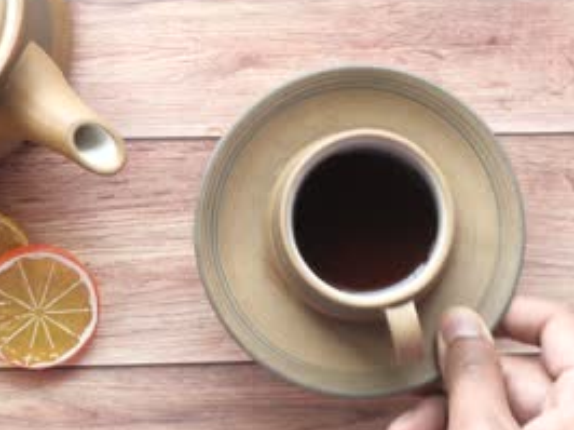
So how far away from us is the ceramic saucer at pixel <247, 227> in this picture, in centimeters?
69.2 cm

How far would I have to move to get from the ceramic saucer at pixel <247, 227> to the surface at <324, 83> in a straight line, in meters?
0.068 m

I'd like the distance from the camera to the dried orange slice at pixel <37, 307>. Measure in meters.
0.781 m

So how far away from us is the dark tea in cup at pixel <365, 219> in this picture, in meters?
0.692 m

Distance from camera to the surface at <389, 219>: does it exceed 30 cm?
Yep

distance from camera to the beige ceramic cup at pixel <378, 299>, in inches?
25.4 in

